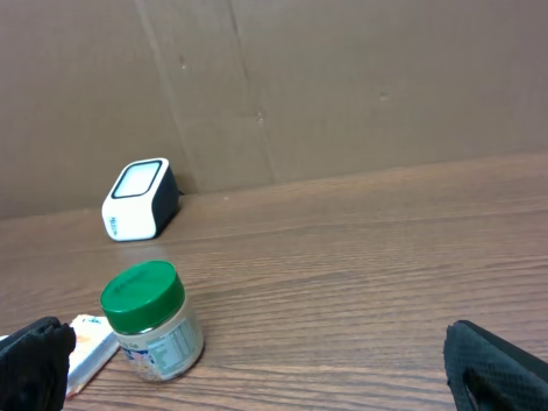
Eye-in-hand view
The breadth of the jar near (146, 304) is about 63 mm.
In the real world, the longest dimension of the jar near (146, 304) is about 100 mm.
